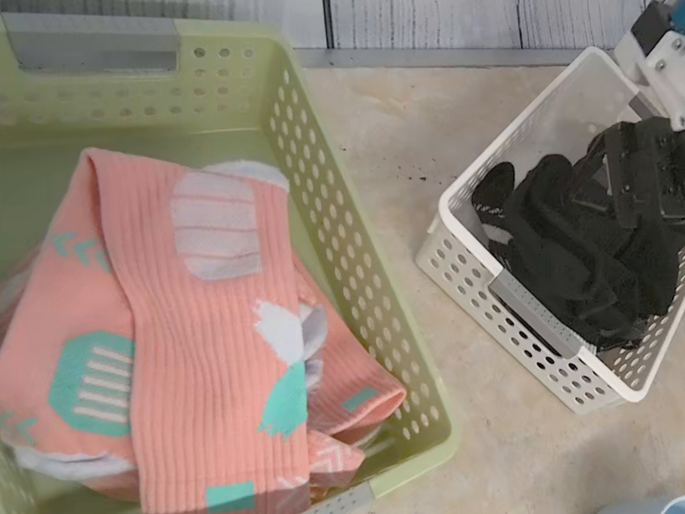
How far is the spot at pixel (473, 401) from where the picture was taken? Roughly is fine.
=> Depth: 43 centimetres.
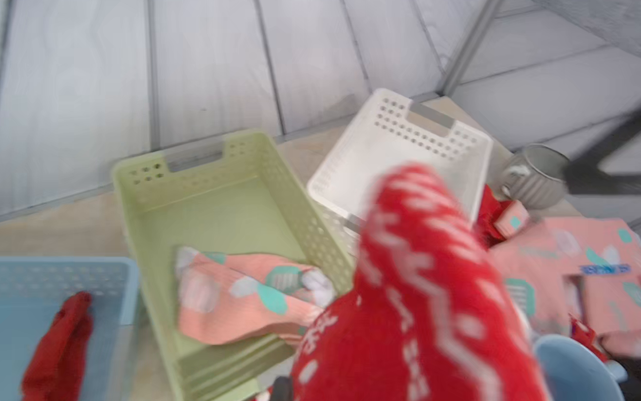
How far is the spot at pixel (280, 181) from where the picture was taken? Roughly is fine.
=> Depth: 46 centimetres.
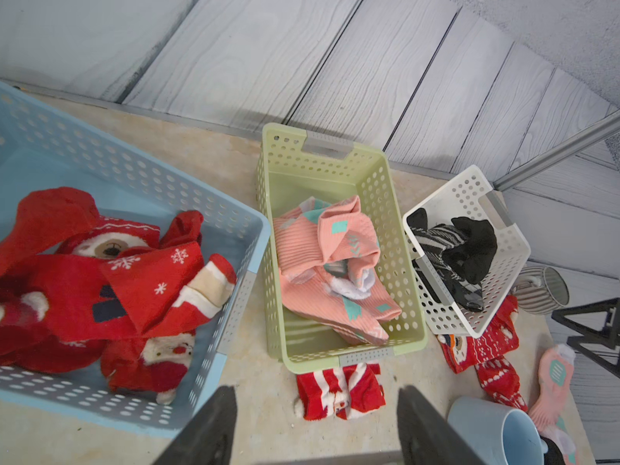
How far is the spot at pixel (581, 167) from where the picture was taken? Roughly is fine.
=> Depth: 62 centimetres.
